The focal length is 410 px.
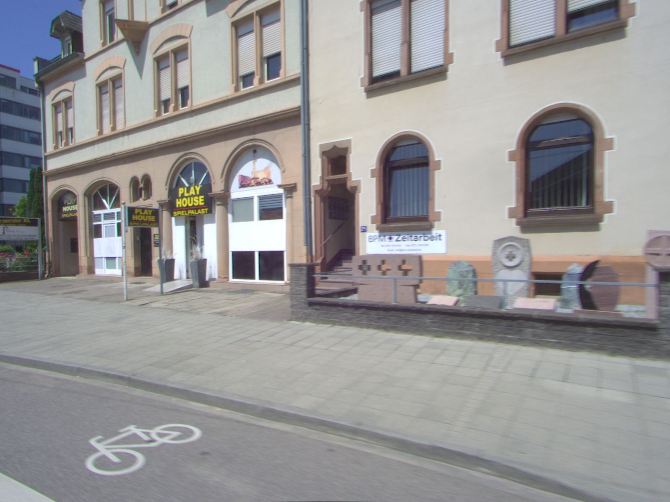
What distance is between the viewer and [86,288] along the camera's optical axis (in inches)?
545

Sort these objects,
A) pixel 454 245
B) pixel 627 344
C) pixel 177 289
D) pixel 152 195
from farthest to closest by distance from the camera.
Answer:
pixel 152 195
pixel 177 289
pixel 454 245
pixel 627 344

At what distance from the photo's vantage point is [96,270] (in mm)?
17940

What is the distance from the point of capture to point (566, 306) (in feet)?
22.6

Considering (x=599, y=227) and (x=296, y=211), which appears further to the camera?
(x=296, y=211)

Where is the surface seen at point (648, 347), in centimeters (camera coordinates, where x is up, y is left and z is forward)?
(-109, -363, 488)

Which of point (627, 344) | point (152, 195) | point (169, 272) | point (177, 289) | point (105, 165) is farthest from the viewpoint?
point (105, 165)

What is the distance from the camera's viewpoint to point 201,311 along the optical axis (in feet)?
30.6

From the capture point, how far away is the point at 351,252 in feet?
40.9

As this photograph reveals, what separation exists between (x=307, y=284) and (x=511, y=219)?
14.4ft

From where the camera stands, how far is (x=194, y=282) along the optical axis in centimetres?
1317

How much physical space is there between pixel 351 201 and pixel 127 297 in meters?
6.95

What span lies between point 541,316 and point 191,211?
38.0ft

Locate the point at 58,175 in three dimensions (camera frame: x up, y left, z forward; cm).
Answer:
(344, 1303, 1904)

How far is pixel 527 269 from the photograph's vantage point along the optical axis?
716cm

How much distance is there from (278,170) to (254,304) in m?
4.10

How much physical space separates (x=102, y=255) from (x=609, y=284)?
18.2m

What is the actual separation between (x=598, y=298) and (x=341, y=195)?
24.2ft

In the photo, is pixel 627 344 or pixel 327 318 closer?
pixel 627 344

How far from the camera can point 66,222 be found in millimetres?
19895

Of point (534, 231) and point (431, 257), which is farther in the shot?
point (431, 257)

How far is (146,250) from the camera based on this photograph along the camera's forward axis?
16.0 m

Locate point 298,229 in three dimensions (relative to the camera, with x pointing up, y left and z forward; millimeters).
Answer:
(572, 1009, 11394)
